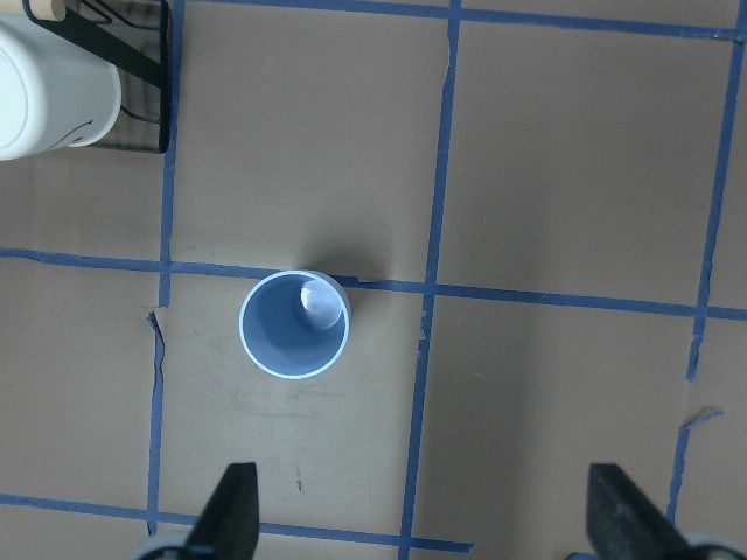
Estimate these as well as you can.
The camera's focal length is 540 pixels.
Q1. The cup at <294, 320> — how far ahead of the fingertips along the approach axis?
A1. It's 12.7in.

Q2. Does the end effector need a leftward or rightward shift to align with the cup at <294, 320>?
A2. left

